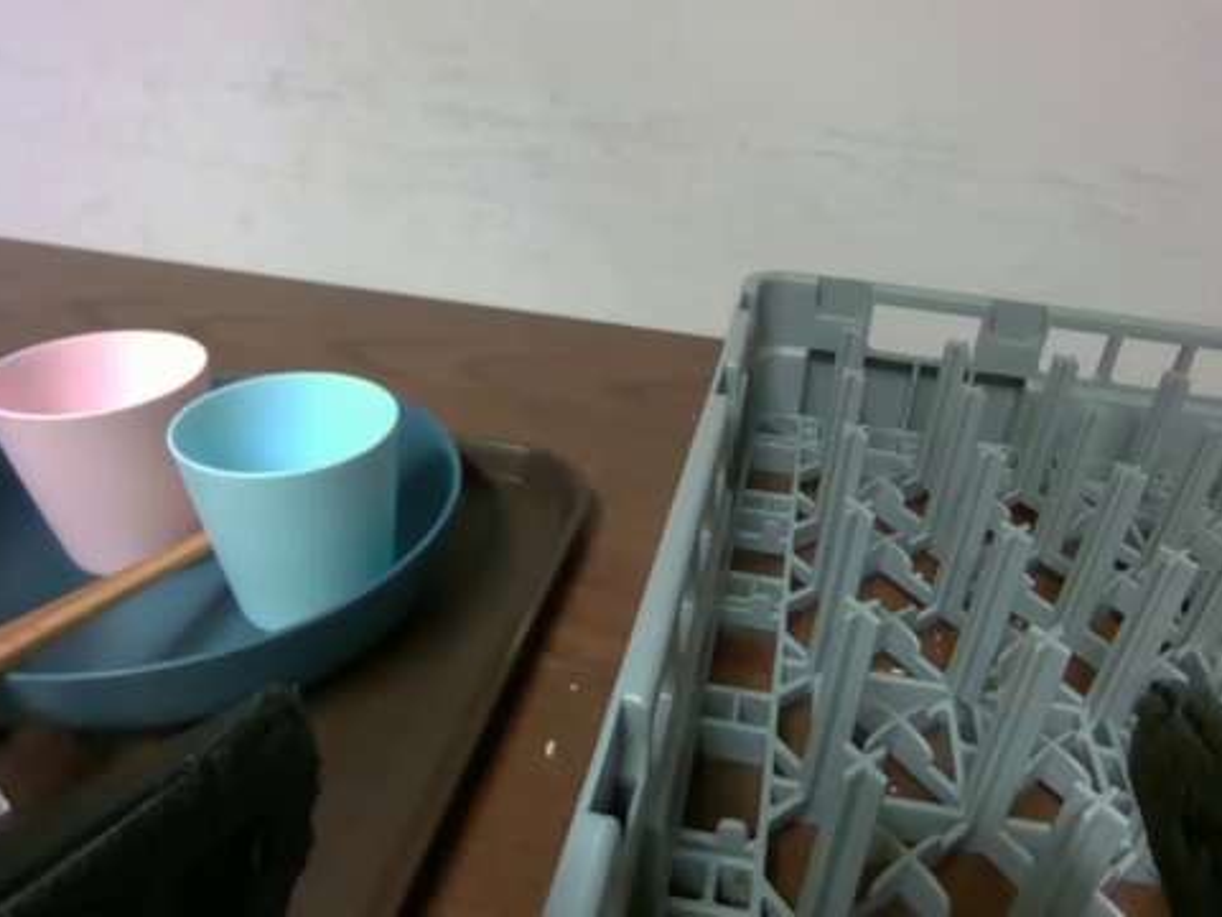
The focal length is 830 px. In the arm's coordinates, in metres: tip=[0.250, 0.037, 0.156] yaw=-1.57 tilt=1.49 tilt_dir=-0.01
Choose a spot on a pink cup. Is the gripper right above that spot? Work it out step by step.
Pink cup: pixel (115, 378)
Spot straight below the gripper: below the picture
Error right in the picture: about -0.243 m
Error up in the picture: about 0.246 m
Picture right, in the arm's axes = (cos(yaw), sin(yaw)) = (cos(-1.57), sin(-1.57)) = (0.001, -1.000)
Picture up, in the arm's axes = (-sin(yaw), cos(yaw)) = (1.000, 0.001)
Move = error right * picture right + error up * picture up = -0.243 * (0.001, -1.000) + 0.246 * (1.000, 0.001) = (0.246, 0.243) m
Target = tip + move = (0.250, 0.037) + (0.246, 0.243) = (0.496, 0.280) m
Length of the move = sqrt(0.246^2 + 0.243^2) = 0.346 m
Lined up (within 0.02 m)? 0.346 >= 0.02, so no
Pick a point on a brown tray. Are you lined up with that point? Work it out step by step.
Brown tray: pixel (403, 709)
Spot straight below the gripper: below the picture
Error right in the picture: about -0.102 m
Error up in the picture: about 0.152 m
Picture right, in the arm's axes = (cos(yaw), sin(yaw)) = (cos(-1.57), sin(-1.57)) = (0.001, -1.000)
Picture up, in the arm's axes = (-sin(yaw), cos(yaw)) = (1.000, 0.001)
Move = error right * picture right + error up * picture up = -0.102 * (0.001, -1.000) + 0.152 * (1.000, 0.001) = (0.152, 0.102) m
Target = tip + move = (0.250, 0.037) + (0.152, 0.102) = (0.402, 0.139) m
Length of the move = sqrt(0.152^2 + 0.102^2) = 0.183 m
Lined up (within 0.02 m)? 0.183 >= 0.02, so no
